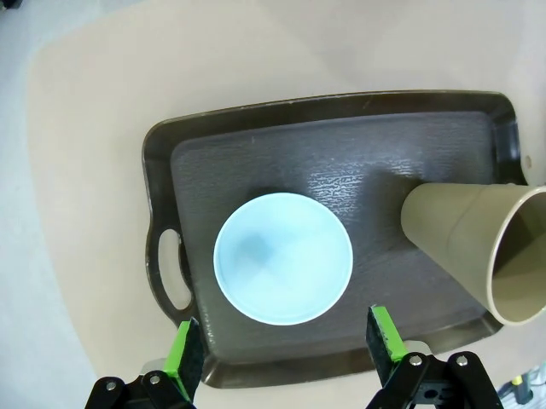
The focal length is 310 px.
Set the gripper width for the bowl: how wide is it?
Around 11.4 centimeters, I'd say.
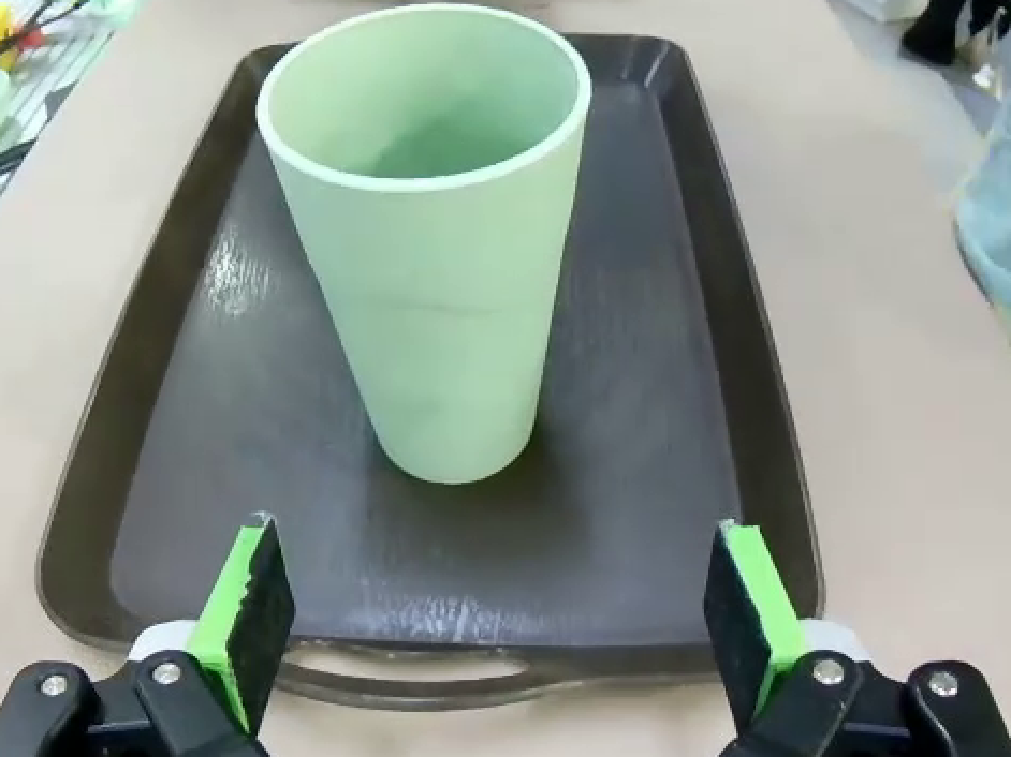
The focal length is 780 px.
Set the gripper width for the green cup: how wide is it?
Around 7.3 centimeters, I'd say.
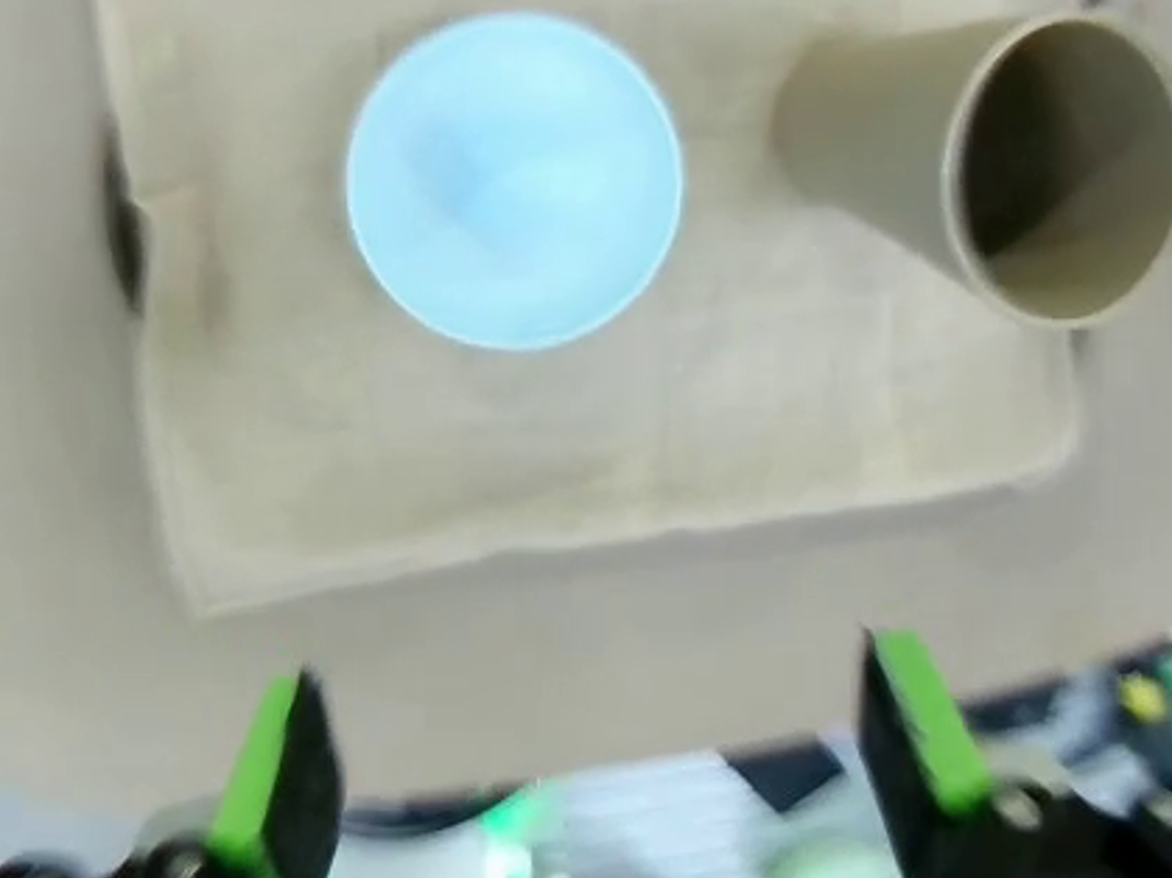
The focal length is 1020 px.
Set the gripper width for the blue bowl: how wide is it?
Around 11.7 centimeters, I'd say.
